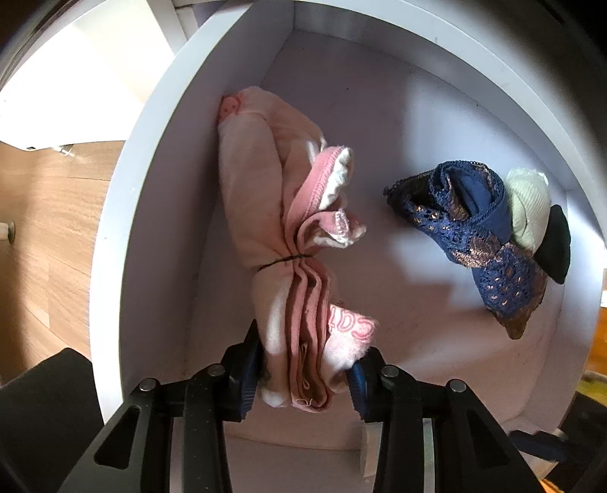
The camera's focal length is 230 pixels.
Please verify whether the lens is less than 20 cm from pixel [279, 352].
Yes.
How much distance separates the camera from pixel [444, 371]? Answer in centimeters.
26.4 cm.
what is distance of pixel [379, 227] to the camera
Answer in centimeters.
25.0 cm.
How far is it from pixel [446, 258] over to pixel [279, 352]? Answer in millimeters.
259 mm.
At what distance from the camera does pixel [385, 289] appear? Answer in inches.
9.9 in.
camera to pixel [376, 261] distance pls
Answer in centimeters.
25.1 cm.
